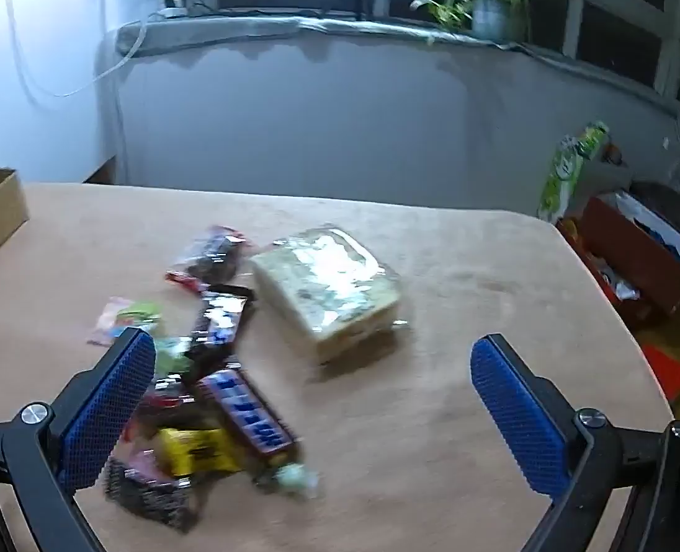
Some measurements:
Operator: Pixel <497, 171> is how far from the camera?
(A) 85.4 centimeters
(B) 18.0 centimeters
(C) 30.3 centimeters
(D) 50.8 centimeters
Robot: (A) 85.4 centimeters
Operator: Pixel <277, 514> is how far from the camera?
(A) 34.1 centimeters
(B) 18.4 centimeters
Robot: (B) 18.4 centimeters
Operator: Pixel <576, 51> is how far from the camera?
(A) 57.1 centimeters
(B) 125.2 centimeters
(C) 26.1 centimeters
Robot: (B) 125.2 centimeters
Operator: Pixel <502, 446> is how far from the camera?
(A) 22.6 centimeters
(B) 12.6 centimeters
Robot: (A) 22.6 centimeters
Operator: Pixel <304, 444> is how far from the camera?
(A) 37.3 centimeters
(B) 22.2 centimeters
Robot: (B) 22.2 centimeters
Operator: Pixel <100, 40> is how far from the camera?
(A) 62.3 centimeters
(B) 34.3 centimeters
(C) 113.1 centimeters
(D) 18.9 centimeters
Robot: (A) 62.3 centimeters
